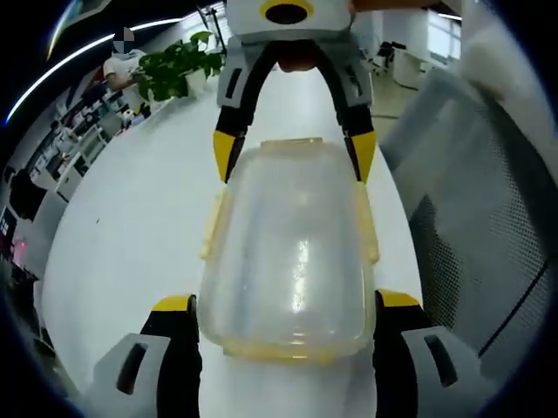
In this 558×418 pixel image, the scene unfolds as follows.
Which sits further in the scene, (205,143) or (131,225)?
(205,143)

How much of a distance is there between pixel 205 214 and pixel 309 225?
0.138m

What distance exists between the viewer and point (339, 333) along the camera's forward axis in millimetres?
127

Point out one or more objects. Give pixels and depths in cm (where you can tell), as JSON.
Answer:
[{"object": "potted plant", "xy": [174, 65]}, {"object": "clear plastic food container", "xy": [292, 252]}, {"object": "white table", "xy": [131, 226], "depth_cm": 23.9}, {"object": "grey mesh chair", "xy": [471, 226]}, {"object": "yellow latches", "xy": [212, 228]}]

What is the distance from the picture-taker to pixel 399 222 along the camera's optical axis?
18.5 centimetres

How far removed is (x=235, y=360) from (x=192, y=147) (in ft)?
1.219

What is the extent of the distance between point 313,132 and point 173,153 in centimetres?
29.6

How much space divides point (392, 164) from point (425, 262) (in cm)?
16.2

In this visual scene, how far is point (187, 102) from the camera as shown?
56.6 centimetres

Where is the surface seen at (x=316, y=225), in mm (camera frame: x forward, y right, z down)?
(182, 33, 15)

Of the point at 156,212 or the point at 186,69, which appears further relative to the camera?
the point at 186,69

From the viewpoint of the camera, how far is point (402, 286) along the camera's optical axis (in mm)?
145

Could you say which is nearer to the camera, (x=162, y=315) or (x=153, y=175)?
(x=162, y=315)

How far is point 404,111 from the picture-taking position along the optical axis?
0.210 meters

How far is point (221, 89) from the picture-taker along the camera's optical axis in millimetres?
124

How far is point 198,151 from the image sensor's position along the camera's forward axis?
32.1 centimetres

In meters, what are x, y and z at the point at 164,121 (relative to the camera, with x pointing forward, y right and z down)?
(0.499, -0.421, -0.312)

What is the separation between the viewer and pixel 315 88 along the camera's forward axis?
43.5 cm
